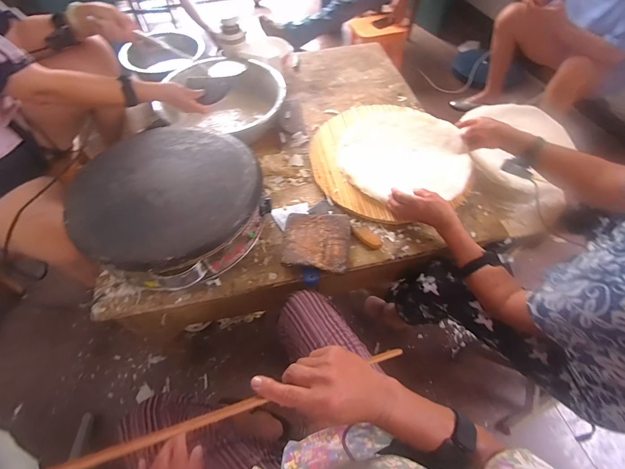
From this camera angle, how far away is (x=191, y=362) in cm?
107.0

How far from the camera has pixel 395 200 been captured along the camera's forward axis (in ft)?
2.404

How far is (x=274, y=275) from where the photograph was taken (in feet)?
2.248

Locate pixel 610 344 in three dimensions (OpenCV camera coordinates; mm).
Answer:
(446, 165, 467)

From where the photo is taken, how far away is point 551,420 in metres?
0.926

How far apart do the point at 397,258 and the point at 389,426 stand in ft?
1.344

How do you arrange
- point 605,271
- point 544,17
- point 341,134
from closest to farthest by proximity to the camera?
point 605,271 → point 341,134 → point 544,17

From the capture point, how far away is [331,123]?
3.194 feet

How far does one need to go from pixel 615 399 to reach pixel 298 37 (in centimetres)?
231.3

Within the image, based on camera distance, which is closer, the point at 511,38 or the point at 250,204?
the point at 250,204

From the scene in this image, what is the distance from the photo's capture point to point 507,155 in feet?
2.708

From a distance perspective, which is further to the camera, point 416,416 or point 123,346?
point 123,346

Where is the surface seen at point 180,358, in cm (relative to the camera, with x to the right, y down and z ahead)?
(-45.3, 42.7, 107.3)

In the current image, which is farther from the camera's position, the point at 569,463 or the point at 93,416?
the point at 93,416

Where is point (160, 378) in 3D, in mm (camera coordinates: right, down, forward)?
(-510, 486, 1050)

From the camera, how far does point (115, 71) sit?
912 millimetres

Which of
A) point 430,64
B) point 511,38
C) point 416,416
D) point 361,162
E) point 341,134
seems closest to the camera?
point 416,416

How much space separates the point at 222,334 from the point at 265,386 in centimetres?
84.7

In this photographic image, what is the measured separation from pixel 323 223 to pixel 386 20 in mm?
1674

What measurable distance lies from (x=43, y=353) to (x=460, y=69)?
266.9 centimetres

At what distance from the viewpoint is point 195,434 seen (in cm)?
53.4

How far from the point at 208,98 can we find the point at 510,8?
1324mm

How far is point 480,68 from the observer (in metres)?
1.793
